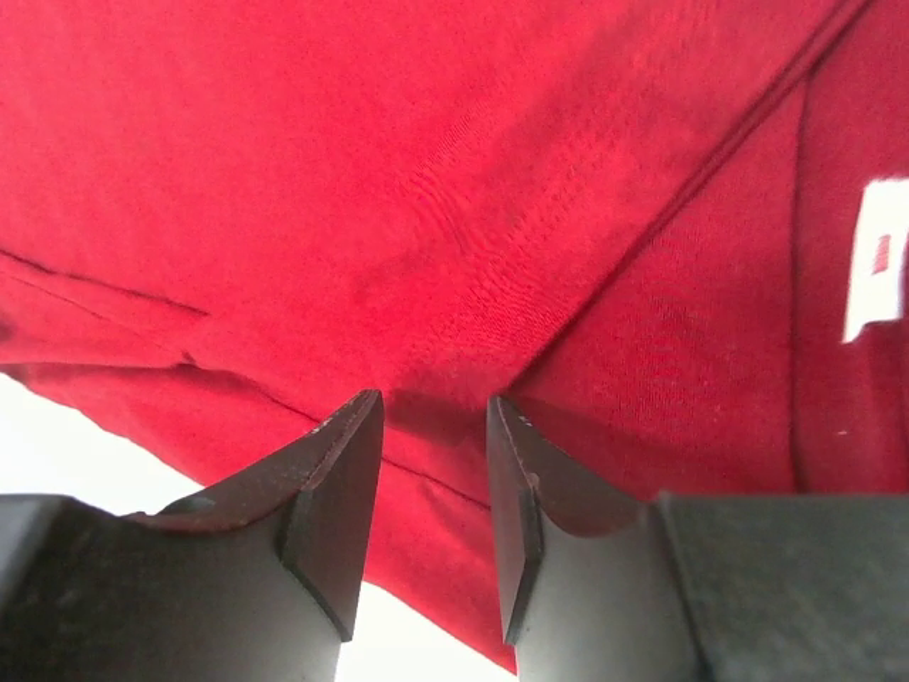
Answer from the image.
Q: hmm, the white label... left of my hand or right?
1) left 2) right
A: 2
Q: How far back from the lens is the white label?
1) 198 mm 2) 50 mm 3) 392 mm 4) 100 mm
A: 4
